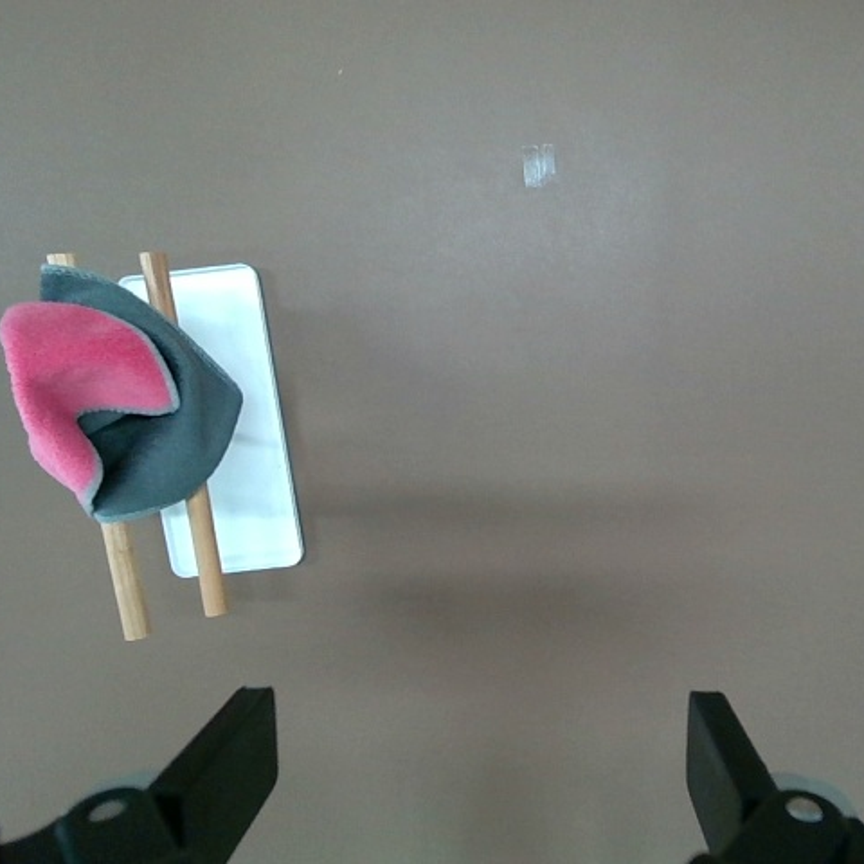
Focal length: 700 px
Would a gripper nudging the pink cloth near <78, 360> straight to the image's closest side edge push it left or right?
Left.

Which way should the pink cloth near <78, 360> slide to reach the nearer side edge of the photo, right or left?
Left.

If this photo were flipped top-to-bottom, on which side would the grey cloth near <157, 459> appear, right or left?
Left.

